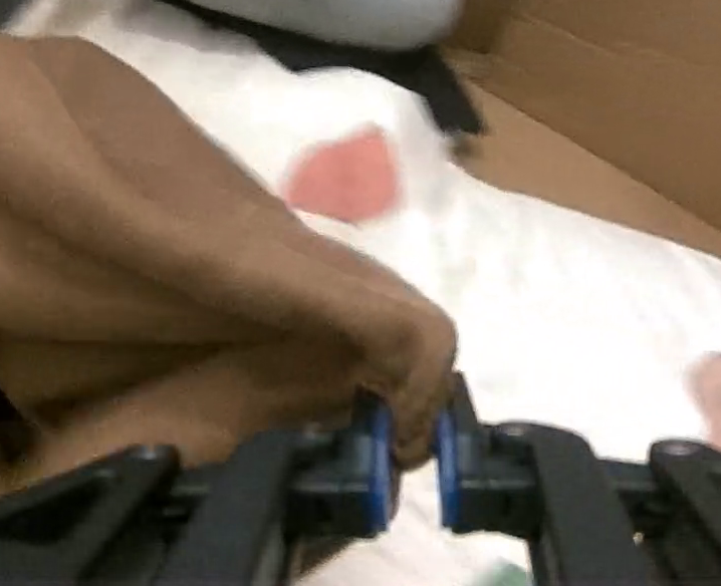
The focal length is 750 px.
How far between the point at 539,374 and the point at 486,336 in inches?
1.46

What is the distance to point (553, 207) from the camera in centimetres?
50.9

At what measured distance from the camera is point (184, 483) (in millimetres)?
89

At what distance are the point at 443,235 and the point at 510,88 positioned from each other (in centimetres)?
25.3

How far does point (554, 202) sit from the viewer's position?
1.823 ft

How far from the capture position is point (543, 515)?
0.078 m

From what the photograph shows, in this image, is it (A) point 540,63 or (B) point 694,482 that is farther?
(A) point 540,63

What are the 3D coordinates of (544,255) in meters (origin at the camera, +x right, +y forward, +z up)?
(0.120, 0.465, 0.023)

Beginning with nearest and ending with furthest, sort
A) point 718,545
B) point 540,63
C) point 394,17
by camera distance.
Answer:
point 718,545, point 394,17, point 540,63

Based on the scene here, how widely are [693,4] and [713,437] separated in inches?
13.14

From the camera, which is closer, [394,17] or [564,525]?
[564,525]

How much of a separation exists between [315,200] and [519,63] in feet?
1.012

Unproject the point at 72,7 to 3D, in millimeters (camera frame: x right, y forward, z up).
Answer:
(-176, 392, 167)

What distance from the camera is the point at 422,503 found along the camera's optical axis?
331mm

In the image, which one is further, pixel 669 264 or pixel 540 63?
pixel 540 63

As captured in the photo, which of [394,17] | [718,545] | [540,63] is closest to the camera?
[718,545]

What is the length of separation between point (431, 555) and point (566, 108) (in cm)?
43.1

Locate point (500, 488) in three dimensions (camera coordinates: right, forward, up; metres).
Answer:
(0.018, 0.094, -0.026)

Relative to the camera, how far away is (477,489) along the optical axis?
3.71 inches

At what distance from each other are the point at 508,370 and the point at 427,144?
0.494 feet

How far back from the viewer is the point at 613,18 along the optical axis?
21.27 inches

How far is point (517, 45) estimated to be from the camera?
59.7 cm

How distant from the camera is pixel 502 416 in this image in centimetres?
37.3
